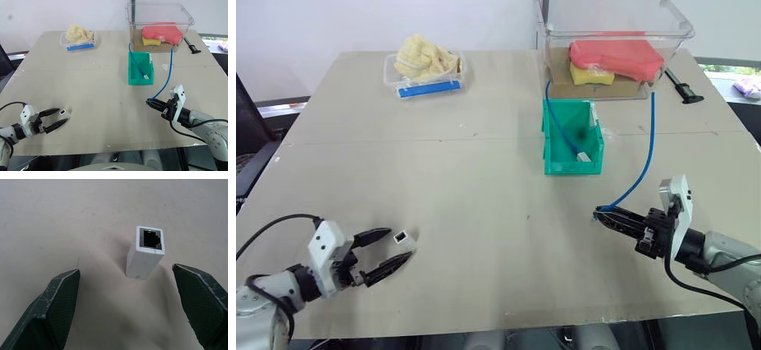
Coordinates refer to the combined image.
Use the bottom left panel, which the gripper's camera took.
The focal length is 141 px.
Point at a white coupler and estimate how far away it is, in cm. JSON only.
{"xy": [146, 252], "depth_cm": 8.1}
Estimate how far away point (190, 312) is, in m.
0.08
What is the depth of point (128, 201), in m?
0.15
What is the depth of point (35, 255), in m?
0.11
